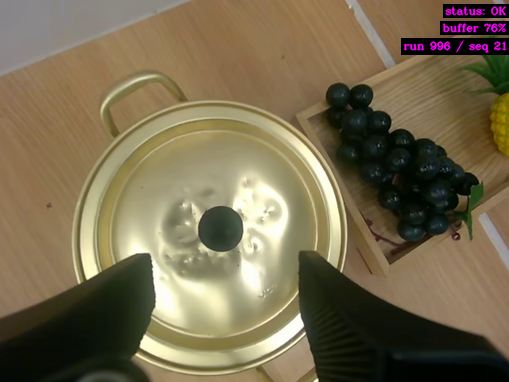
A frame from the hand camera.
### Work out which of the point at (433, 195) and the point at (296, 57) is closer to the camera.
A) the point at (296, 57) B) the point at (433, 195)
B

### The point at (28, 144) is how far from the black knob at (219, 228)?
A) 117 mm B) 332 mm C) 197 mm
C

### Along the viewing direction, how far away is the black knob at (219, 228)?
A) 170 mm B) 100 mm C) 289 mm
A

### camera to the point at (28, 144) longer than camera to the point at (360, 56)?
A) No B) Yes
A

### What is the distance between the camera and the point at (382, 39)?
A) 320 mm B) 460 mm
A

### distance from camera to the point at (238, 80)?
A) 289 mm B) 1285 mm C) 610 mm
A

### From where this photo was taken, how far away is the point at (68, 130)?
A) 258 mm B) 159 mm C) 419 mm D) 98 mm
A

